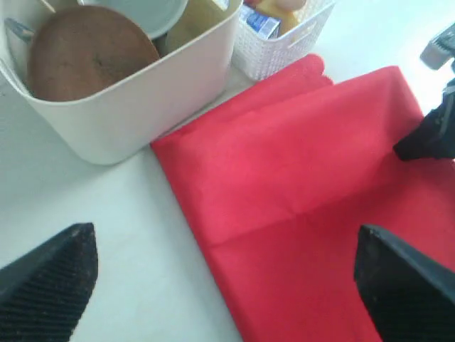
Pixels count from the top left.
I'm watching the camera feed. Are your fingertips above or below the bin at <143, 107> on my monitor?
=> The fingertips appear below the bin at <143, 107> in the camera image.
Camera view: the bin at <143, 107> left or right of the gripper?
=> Easy: left.
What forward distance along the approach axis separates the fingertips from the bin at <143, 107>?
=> The bin at <143, 107>: 9.8 in.
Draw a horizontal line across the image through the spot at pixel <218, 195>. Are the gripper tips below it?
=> Yes.
